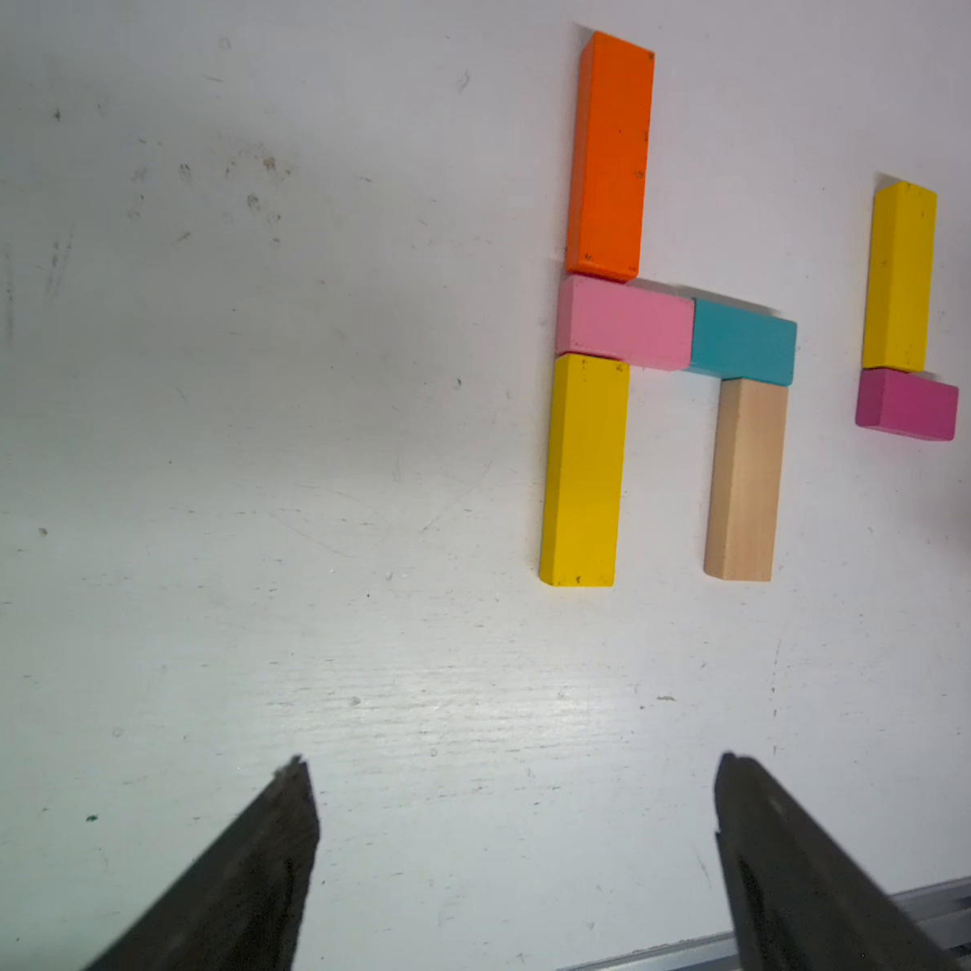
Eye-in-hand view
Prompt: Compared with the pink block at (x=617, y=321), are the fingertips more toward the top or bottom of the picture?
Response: Bottom.

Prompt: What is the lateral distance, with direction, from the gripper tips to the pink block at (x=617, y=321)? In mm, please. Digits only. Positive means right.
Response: +37

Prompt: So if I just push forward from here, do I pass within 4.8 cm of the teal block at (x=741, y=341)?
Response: No.

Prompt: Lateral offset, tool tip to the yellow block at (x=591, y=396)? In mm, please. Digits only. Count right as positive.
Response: +26

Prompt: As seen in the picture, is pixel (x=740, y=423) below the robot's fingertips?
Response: No.

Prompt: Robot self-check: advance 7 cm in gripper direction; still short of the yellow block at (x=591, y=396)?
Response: Yes.

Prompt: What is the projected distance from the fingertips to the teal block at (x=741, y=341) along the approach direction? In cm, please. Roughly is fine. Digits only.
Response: 18

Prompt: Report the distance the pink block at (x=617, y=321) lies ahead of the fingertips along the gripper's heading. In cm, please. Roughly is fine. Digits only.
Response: 17

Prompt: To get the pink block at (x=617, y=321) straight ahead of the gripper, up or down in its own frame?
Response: up

